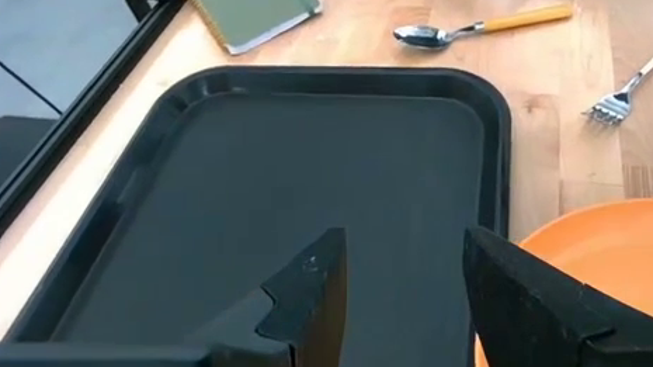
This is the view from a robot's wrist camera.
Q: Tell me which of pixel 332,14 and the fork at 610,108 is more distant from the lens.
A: Pixel 332,14, it's more distant.
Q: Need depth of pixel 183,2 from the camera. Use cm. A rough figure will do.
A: I'd say 63 cm.
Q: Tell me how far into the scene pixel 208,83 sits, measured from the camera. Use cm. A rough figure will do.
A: It's roughly 49 cm from the lens.
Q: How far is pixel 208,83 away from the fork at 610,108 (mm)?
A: About 387 mm.
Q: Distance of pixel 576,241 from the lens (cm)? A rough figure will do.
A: Estimated at 30 cm.
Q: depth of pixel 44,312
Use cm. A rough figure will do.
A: 36 cm.
